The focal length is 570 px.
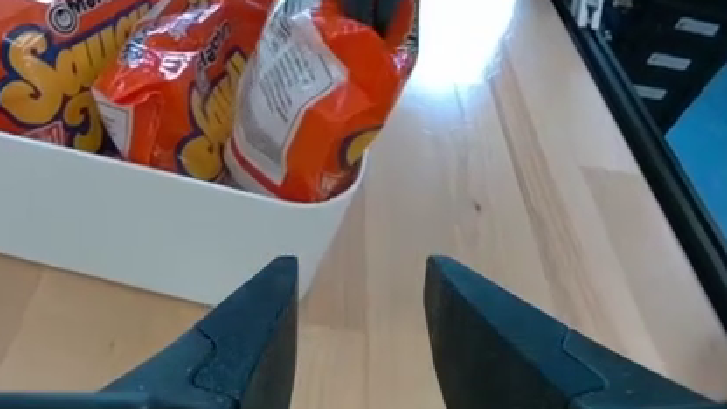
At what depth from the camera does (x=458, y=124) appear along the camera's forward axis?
0.378 metres

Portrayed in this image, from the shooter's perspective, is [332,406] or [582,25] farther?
[582,25]

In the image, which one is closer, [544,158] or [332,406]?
[332,406]

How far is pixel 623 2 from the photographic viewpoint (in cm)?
61.2

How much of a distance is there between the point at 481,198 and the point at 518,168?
43mm

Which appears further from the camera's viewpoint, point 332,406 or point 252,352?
point 332,406

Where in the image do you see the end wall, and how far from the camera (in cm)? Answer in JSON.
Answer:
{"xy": [320, 215], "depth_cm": 18.4}

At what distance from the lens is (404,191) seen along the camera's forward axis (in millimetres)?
324

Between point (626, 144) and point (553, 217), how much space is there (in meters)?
0.113

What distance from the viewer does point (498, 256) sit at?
0.307m

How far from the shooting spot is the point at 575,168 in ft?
1.233

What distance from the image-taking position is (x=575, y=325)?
0.944 feet

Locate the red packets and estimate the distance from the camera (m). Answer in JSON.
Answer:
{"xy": [42, 16], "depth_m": 0.191}

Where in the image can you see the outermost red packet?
(311,103)

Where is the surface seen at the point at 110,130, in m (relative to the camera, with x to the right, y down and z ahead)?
(-0.088, -0.026, 0.189)

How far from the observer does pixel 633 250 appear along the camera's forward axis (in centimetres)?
33.5

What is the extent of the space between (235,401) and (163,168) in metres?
0.155

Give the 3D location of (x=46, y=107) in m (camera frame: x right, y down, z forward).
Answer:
(-0.117, -0.036, 0.197)

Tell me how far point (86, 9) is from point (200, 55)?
5.0 cm

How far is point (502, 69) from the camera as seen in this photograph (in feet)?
1.451
